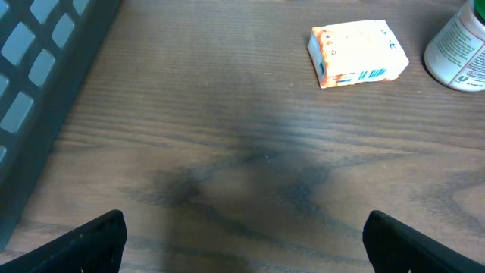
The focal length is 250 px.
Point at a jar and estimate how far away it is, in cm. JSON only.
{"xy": [455, 49], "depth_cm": 19.8}
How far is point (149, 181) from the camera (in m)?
0.19
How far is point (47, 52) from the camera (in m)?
0.18
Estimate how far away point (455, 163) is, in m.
0.20
